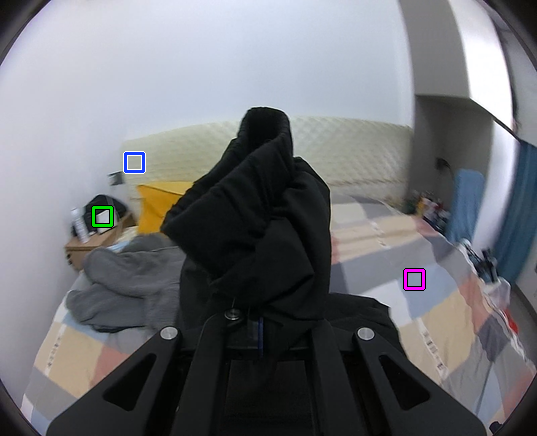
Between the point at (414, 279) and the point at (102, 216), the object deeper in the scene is the point at (102, 216).
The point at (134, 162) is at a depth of 94.8 centimeters.
